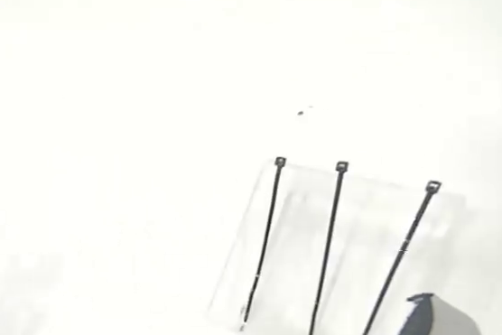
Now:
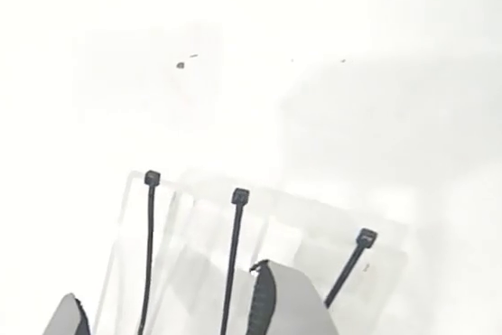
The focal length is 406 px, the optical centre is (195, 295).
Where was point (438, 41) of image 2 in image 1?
[487, 78]
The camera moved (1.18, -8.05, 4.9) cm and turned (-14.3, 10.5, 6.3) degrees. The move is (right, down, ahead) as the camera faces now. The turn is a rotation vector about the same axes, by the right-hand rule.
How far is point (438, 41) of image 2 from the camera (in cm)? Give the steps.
In image 1: (487, 78)
Lens distortion: small
Corrected for the turn = (487, 78) rotated by (14.3, -10.5, -6.3) degrees = (396, -71)
Shift in y = -71 - 41 = -112 px
Pixels from centre = -71 - 295 = -366 px
Depth = (focal length * move down - pixels from centre * move ahead) / shift = (406 * (-8.05) - (-366) * 4.9) / (-112) = (-3268.3 - (-1793.4)) / (-112) = -1474.9 / (-112) = 13.2 cm
